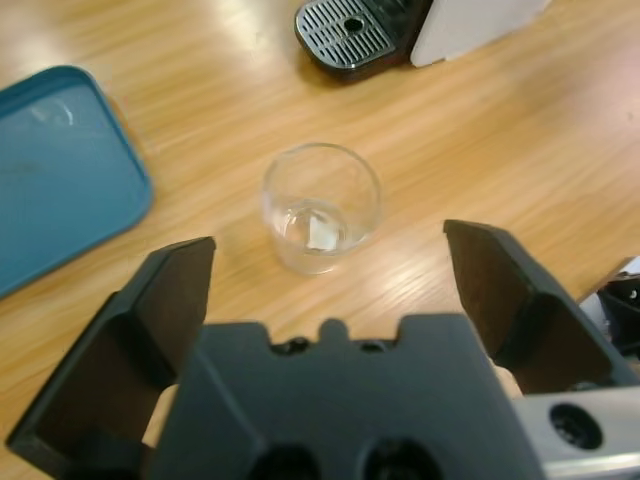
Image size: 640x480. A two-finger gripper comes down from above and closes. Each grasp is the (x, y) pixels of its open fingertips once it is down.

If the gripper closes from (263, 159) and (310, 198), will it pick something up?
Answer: Yes

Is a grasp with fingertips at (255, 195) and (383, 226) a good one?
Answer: Yes

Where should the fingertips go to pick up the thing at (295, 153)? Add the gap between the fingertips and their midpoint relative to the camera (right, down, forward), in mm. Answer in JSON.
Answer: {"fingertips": [[255, 194], [383, 226]], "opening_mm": 90, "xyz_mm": [-4, -34, 204]}

